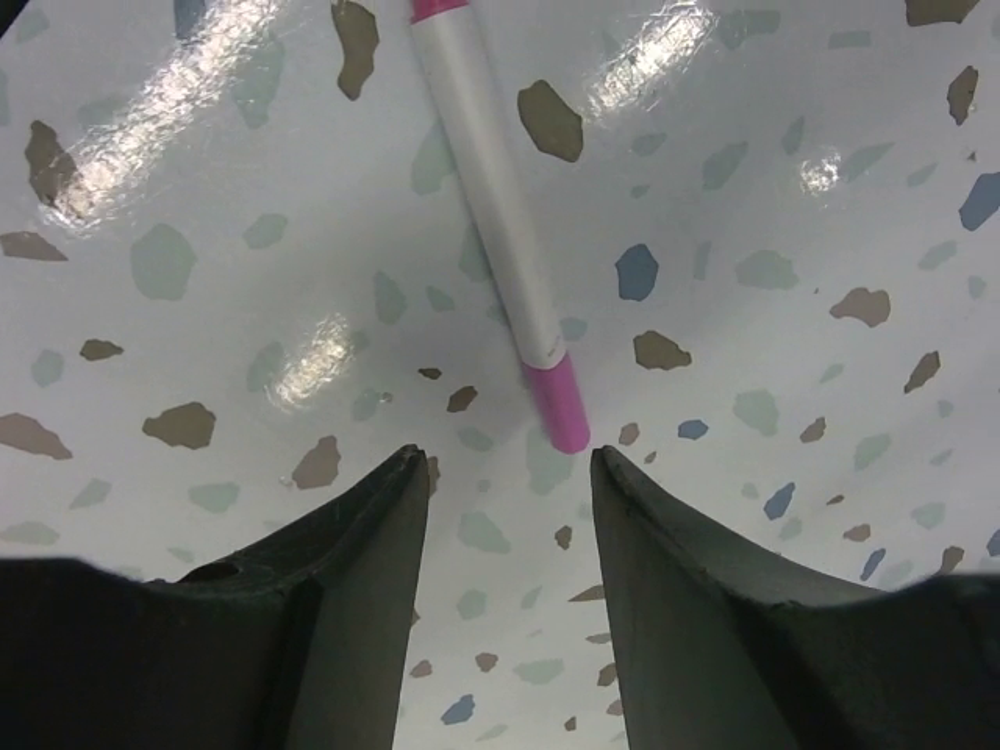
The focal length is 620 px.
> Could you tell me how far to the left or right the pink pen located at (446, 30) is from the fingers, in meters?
0.013 m to the left
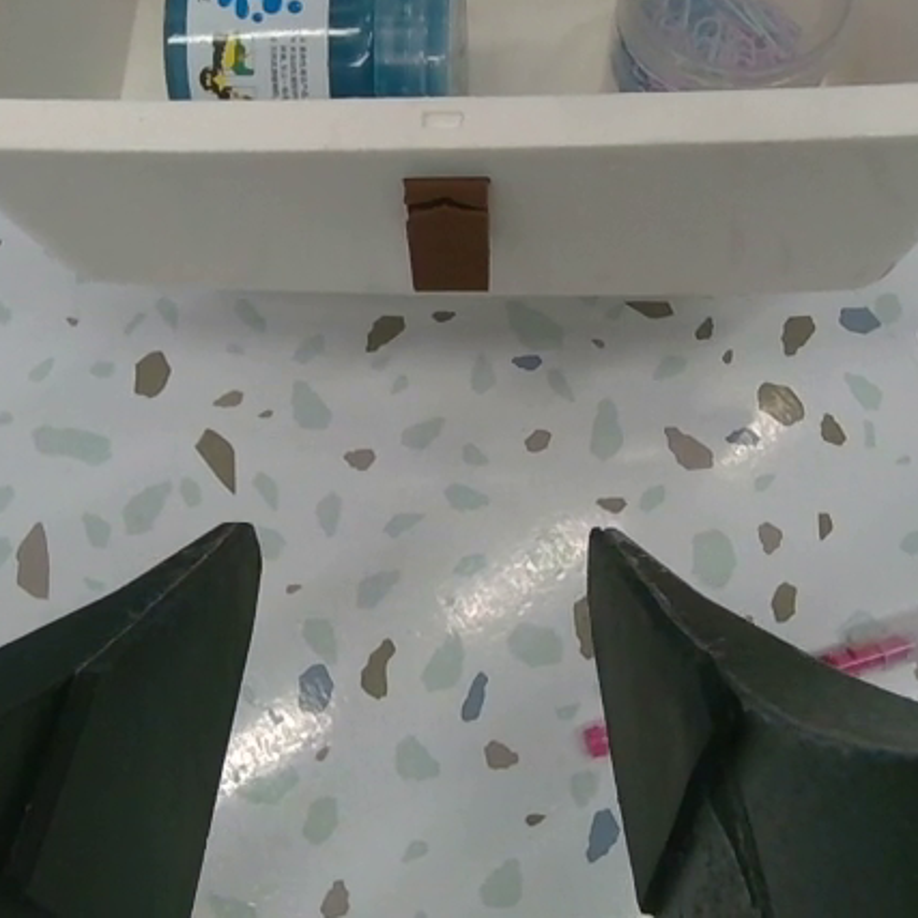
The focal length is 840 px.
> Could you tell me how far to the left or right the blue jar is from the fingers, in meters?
0.038 m to the left
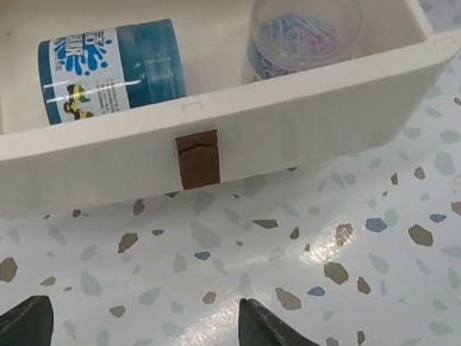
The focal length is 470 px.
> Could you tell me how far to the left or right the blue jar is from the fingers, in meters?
0.024 m to the left
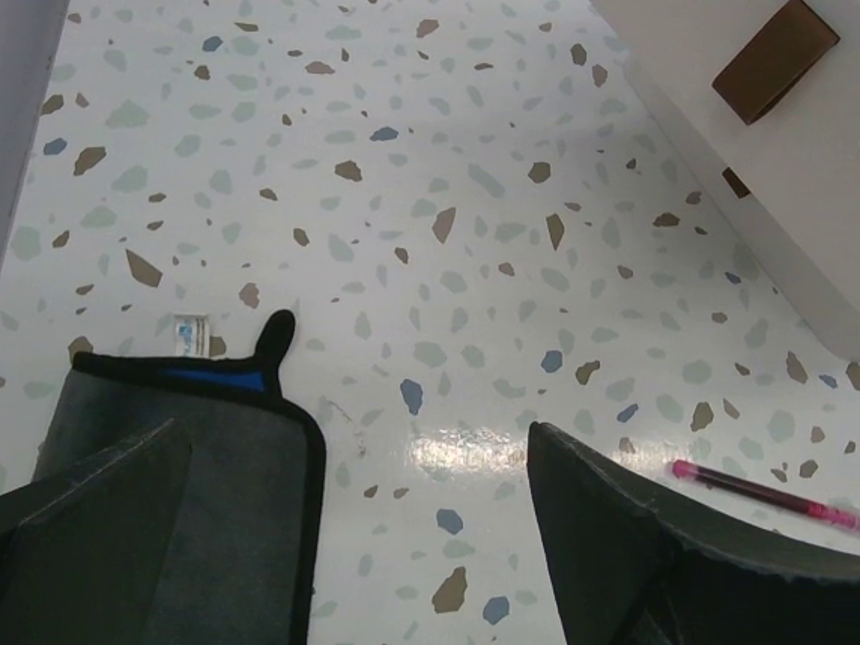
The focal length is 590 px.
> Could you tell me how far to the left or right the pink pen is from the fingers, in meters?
0.180 m to the right
